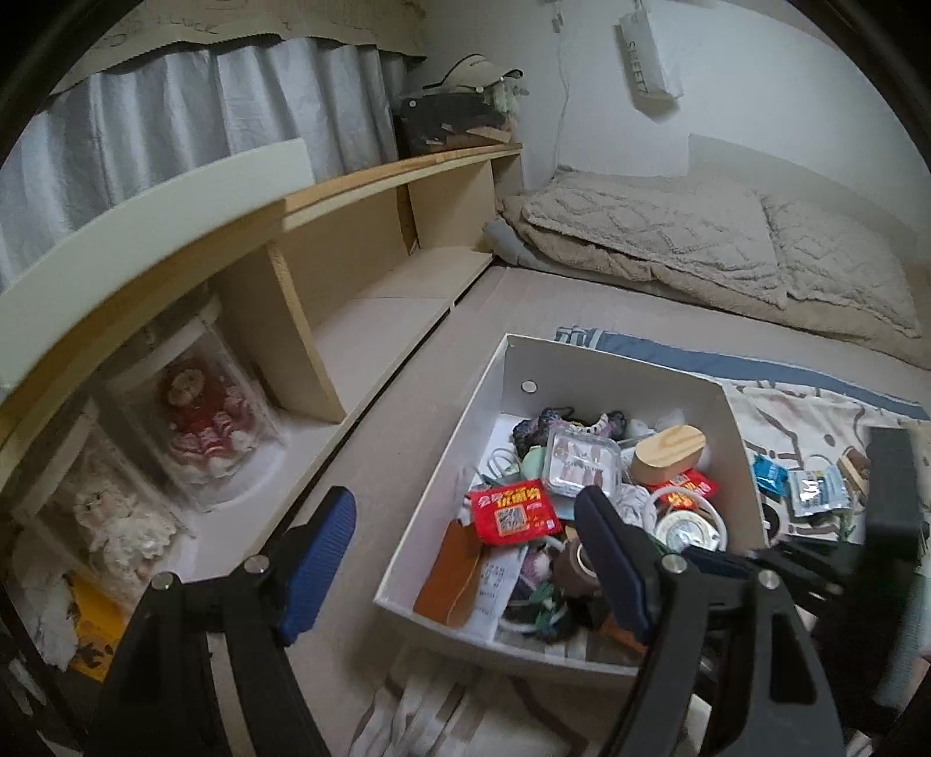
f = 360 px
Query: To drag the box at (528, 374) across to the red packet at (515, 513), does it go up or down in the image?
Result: Down.
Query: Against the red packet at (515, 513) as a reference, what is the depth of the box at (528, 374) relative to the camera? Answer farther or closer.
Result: Farther.
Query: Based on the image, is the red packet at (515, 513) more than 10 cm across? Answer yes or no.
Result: No.
